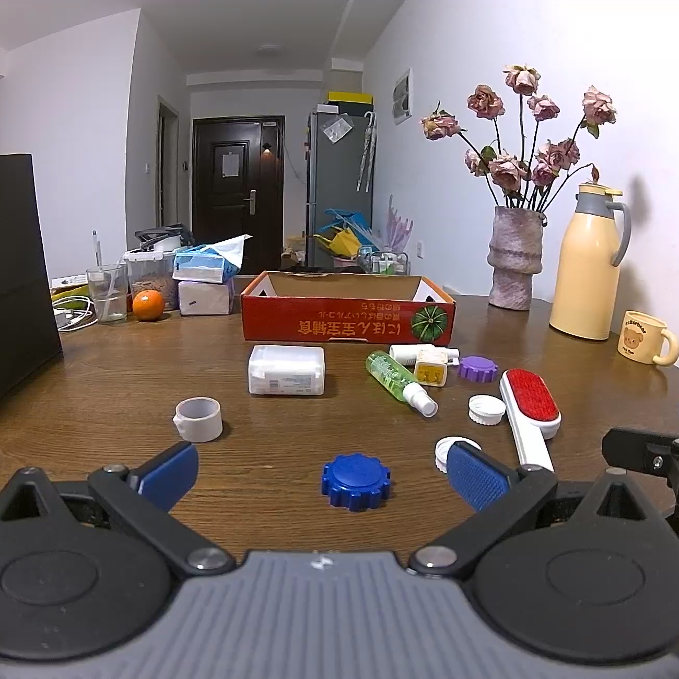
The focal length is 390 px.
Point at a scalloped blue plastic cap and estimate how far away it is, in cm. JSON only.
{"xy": [354, 481], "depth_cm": 27.4}
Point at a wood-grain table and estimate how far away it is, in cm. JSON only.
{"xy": [63, 418], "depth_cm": 36.0}
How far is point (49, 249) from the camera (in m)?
2.48
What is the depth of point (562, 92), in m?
0.82
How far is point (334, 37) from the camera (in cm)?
294.9
